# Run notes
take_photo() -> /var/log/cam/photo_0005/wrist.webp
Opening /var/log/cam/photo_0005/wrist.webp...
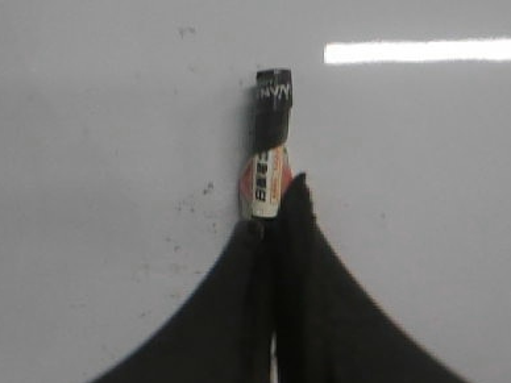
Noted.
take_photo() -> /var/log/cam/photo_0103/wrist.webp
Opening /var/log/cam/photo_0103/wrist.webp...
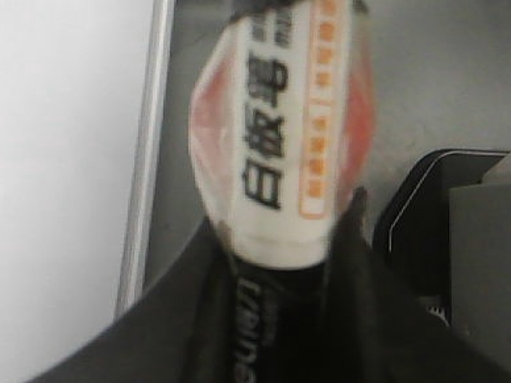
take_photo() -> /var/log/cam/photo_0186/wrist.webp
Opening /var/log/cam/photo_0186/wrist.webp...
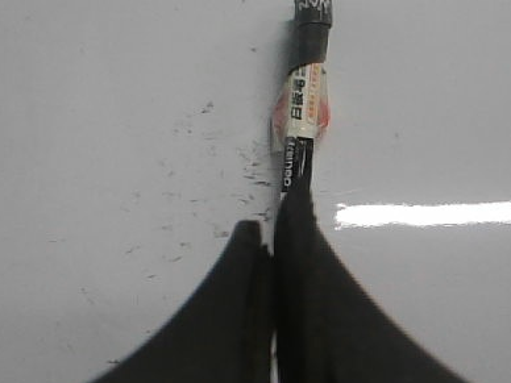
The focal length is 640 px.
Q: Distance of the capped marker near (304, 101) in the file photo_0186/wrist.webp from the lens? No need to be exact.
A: 32 cm
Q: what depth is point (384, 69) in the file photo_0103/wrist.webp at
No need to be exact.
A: 111 cm
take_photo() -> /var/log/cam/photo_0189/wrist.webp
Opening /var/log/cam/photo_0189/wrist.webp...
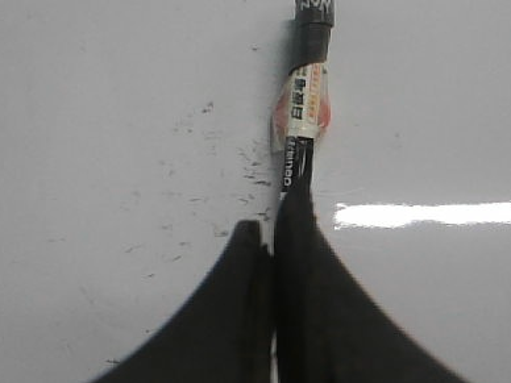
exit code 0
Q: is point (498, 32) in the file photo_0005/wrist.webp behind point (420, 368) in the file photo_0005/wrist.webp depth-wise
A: yes
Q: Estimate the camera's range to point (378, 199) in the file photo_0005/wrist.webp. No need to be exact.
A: 37 cm
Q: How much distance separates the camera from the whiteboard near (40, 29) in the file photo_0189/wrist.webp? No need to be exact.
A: 35 cm
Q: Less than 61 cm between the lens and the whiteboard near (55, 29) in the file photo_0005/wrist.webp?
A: yes
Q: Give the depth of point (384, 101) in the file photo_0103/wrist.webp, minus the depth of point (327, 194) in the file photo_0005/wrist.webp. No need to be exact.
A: 73 cm
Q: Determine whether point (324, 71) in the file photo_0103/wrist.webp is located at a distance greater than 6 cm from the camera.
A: yes
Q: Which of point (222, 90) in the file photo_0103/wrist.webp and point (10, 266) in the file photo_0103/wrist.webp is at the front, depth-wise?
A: point (222, 90) in the file photo_0103/wrist.webp
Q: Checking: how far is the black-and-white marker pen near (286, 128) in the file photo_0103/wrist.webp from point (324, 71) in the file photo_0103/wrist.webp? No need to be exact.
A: 1 cm
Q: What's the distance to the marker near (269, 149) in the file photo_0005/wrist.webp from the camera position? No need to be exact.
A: 34 cm
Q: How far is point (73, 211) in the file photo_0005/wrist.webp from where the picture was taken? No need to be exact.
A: 38 cm
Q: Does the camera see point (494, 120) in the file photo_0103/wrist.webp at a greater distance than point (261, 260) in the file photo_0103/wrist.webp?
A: yes
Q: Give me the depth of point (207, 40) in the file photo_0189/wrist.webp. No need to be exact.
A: 35 cm
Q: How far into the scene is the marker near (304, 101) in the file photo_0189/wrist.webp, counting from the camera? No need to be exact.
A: 32 cm
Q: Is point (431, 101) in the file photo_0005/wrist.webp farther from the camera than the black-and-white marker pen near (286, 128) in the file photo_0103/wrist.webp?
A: yes
